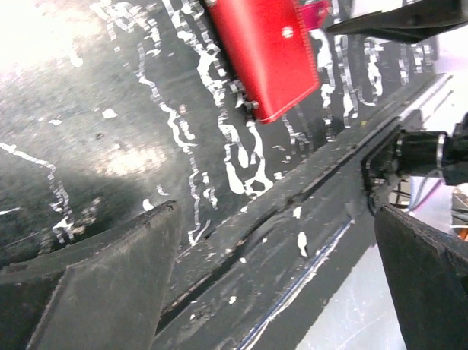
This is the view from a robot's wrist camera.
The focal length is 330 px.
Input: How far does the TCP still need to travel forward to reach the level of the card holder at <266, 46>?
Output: 13.5 centimeters
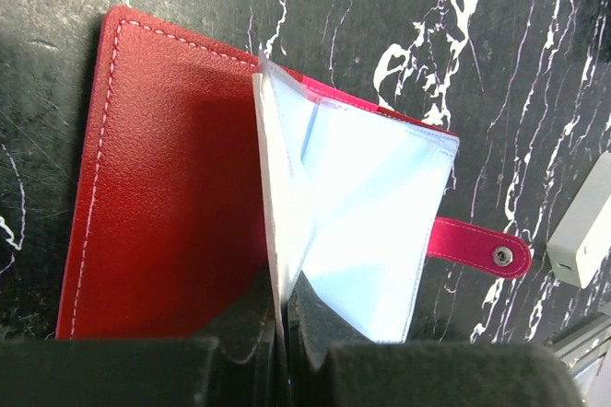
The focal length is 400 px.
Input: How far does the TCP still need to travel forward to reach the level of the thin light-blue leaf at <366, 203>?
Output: 1.8 centimeters
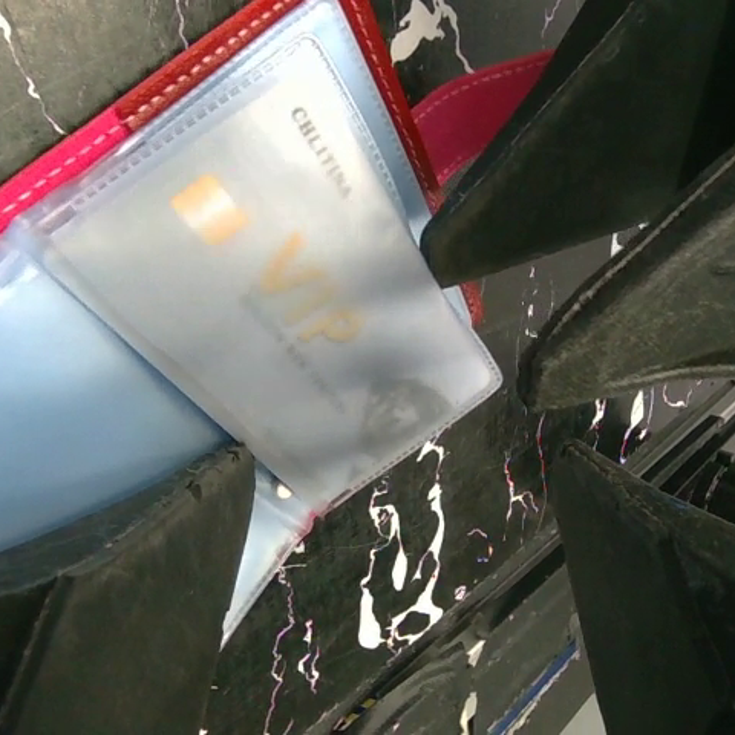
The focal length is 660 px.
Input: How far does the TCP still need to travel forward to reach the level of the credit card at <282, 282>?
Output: 1.9 centimeters
